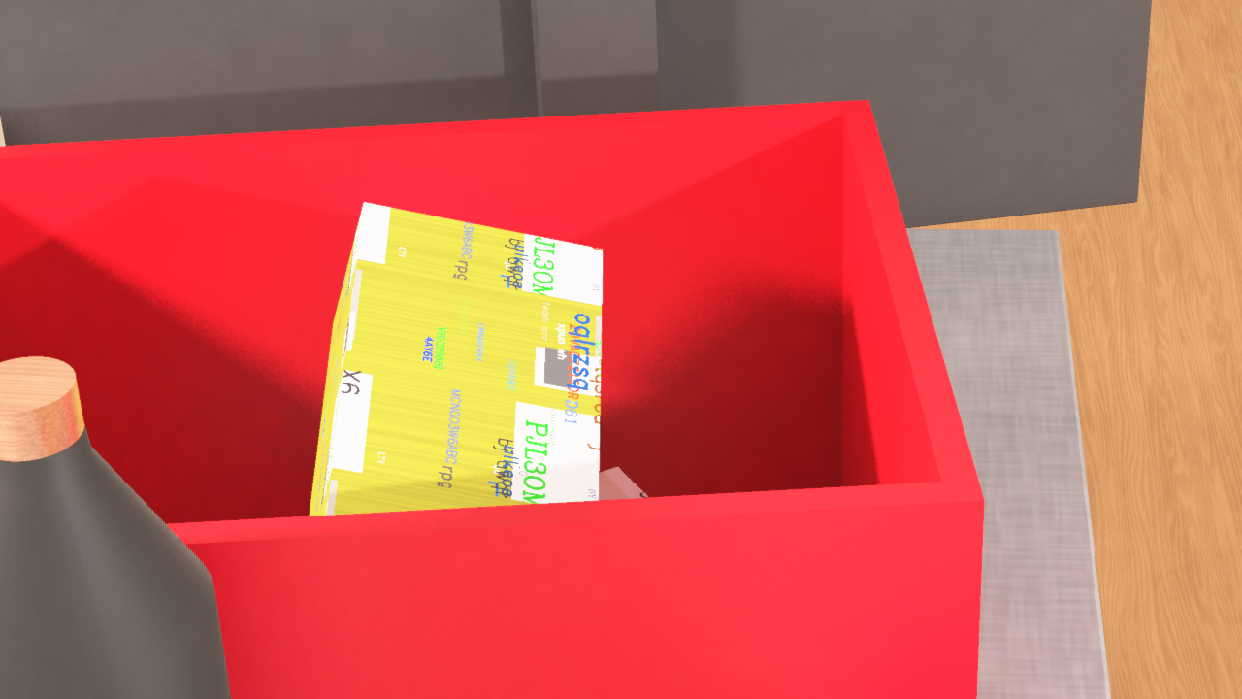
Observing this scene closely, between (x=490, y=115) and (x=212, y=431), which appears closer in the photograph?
(x=212, y=431)

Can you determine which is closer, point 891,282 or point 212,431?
point 891,282

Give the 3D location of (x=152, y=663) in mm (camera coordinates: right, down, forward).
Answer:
(-133, 89, 711)

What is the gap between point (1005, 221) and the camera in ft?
10.199

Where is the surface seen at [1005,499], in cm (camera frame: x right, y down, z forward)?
(18.1, 7.1, 118.0)

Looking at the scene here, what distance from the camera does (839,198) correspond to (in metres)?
1.059

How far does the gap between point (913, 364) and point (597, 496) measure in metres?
0.119

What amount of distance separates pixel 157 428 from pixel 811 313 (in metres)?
0.291

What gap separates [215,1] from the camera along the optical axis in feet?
3.769

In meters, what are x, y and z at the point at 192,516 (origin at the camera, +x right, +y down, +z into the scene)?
(-0.193, 0.075, 1.128)

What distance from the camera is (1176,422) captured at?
2697 millimetres

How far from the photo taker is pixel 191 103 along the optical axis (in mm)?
1172

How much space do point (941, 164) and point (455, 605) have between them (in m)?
0.526

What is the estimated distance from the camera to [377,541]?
79.0 centimetres

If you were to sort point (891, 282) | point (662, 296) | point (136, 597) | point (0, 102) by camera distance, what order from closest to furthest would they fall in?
point (136, 597)
point (891, 282)
point (662, 296)
point (0, 102)

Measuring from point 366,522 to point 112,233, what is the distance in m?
0.310

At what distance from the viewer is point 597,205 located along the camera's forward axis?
1.056 metres

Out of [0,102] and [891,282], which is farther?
[0,102]

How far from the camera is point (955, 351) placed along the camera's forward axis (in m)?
1.298

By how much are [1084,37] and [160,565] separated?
65.8 centimetres

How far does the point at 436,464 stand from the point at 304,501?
0.275m

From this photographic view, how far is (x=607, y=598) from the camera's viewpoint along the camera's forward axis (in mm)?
805

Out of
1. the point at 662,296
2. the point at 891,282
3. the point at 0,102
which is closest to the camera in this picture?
the point at 891,282
